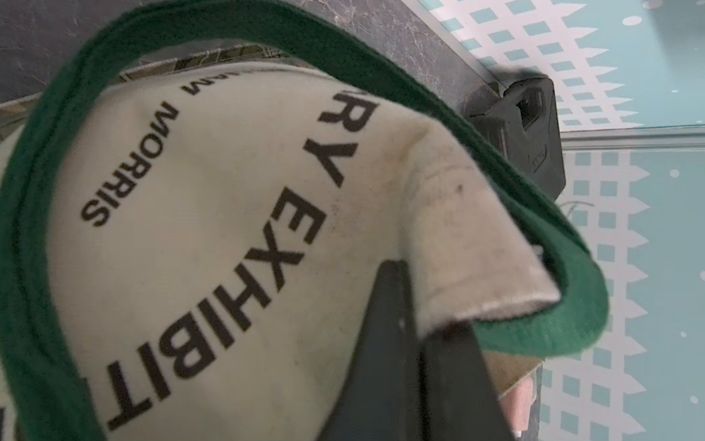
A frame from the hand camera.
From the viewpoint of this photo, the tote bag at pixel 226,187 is 0.12 m away.
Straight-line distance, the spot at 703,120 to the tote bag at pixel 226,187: 0.92 m.
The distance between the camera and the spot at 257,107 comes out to 0.12 m.
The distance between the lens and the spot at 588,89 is 0.72 m.
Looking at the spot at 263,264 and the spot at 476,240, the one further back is the spot at 263,264.
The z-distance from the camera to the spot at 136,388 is 0.11 m.
